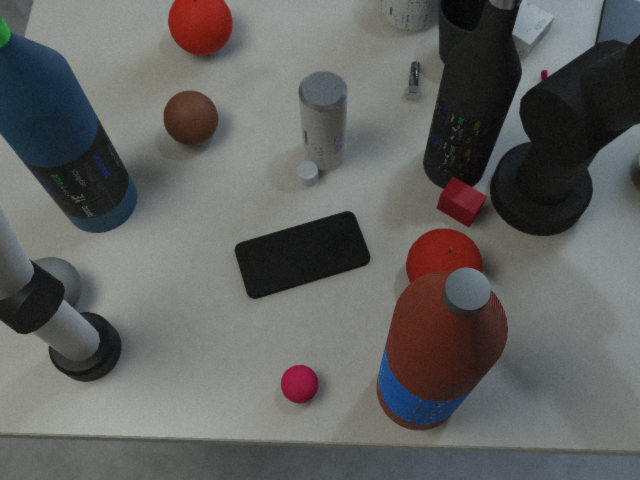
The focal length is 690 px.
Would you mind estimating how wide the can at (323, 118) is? 5.0 centimetres.
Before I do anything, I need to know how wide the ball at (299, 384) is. 3.8 centimetres.
